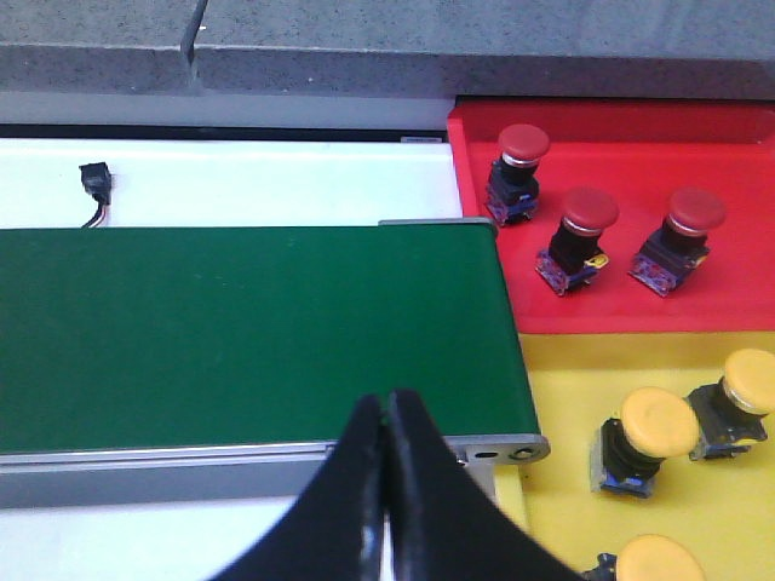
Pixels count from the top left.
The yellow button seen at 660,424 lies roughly 23 cm from the fingertips.
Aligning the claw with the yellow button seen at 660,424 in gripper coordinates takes 13 cm right and 10 cm down.
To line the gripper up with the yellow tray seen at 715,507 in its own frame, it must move 18 cm down.
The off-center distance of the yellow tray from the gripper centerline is 19 cm right.
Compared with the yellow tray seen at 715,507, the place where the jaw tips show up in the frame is higher.
